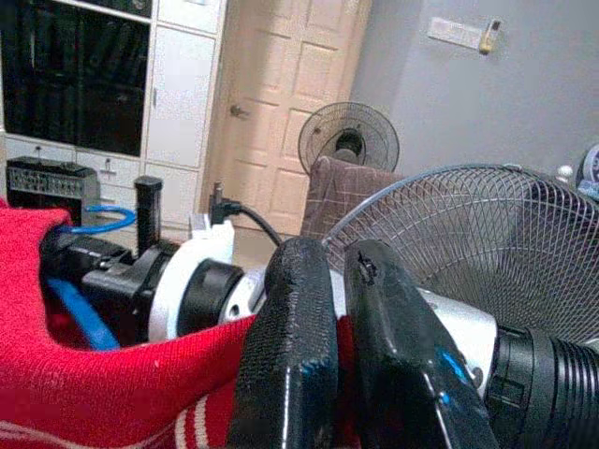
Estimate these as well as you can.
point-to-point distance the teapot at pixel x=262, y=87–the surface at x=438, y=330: Not in frame.
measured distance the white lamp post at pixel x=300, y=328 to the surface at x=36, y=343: Can't see any white lamp post.
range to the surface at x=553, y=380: 14 centimetres.
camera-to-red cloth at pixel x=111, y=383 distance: 10 centimetres.
